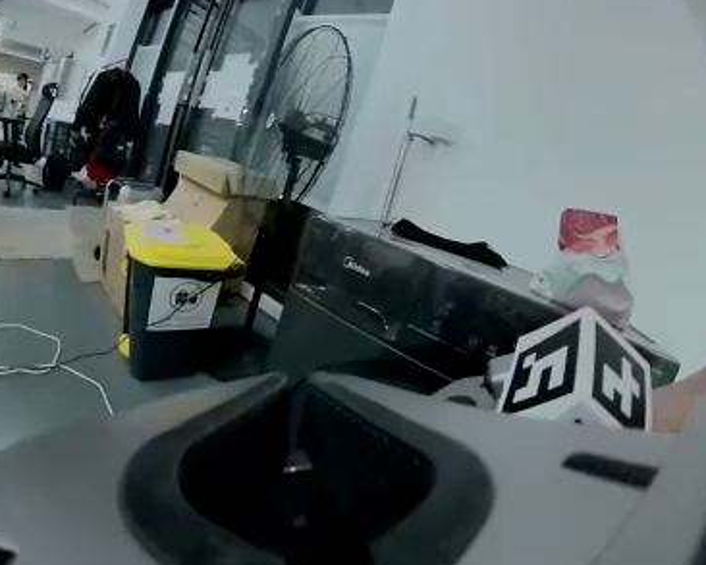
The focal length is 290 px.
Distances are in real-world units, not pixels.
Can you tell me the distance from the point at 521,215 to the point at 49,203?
11.291 ft

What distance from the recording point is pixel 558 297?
1.270ft

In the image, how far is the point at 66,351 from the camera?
805 mm

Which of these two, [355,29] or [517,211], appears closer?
[517,211]

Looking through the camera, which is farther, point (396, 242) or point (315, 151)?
point (315, 151)

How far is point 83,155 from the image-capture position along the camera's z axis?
6.446 feet

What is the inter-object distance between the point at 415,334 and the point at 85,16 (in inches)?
222.11

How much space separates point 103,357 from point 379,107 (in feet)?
5.034

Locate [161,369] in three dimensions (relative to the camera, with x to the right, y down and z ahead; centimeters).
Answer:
(-71.0, 35.7, 95.5)

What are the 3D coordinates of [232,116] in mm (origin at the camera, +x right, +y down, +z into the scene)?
(-864, -1221, 1796)

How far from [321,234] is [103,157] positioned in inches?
114.65

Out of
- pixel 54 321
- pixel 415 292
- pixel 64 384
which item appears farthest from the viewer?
pixel 54 321

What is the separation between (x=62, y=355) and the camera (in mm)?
782

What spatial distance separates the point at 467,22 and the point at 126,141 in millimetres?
3017

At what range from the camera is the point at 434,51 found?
96.3 cm

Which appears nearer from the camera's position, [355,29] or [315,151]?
[315,151]

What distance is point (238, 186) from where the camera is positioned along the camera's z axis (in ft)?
4.279

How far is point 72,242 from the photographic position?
143.3cm

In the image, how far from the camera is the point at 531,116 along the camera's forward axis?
2.899ft

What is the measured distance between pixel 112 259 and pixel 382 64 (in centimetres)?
156.4

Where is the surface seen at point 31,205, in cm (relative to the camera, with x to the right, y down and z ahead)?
(-276.1, -57.0, 154.3)

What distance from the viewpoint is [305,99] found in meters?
1.570

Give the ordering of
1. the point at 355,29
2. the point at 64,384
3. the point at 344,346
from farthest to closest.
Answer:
the point at 355,29
the point at 64,384
the point at 344,346
